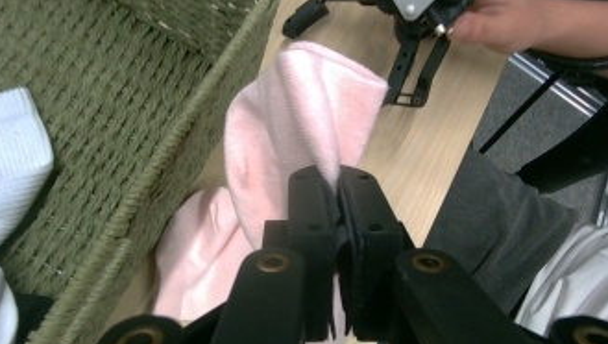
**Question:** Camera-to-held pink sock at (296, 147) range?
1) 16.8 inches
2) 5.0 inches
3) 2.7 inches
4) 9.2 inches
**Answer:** 2

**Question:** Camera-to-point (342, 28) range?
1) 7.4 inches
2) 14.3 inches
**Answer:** 2

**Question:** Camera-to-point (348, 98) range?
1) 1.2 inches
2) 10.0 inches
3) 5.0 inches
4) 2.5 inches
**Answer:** 3

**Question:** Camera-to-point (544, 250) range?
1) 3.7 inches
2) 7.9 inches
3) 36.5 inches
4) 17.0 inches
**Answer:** 4

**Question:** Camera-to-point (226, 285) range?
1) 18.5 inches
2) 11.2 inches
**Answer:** 2

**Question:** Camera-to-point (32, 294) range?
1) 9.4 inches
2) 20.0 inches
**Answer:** 1

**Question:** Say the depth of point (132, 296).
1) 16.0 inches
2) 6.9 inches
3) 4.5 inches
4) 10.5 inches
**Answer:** 4

